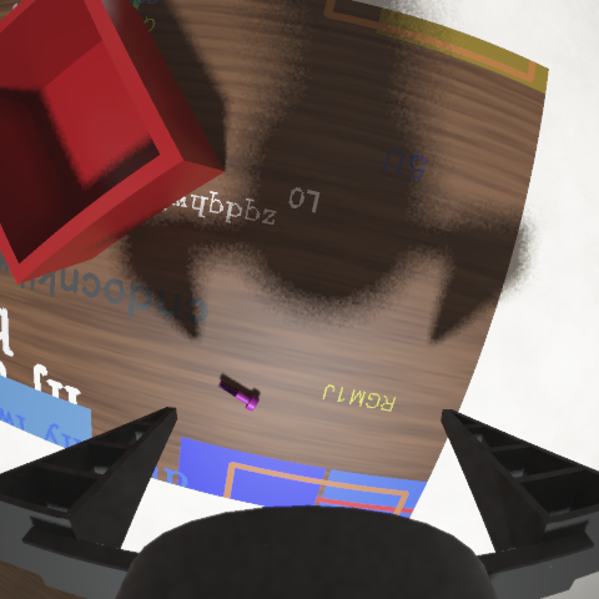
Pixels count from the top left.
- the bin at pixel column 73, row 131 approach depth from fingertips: 1.3 inches
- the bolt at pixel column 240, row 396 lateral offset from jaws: 1.3 inches left
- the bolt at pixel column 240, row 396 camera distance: 7.1 inches
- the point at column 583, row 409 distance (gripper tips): 6.5 inches
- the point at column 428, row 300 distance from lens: 6.8 inches
